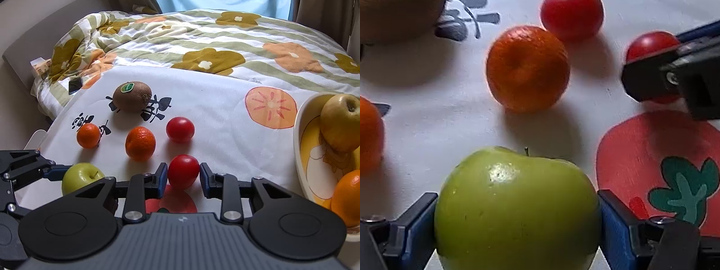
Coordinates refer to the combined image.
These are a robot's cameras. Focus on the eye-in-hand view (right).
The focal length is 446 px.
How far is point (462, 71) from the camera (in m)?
0.23
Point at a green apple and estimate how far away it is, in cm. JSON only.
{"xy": [517, 228], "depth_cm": 11.4}
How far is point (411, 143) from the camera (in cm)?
20.4
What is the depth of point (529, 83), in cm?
19.5
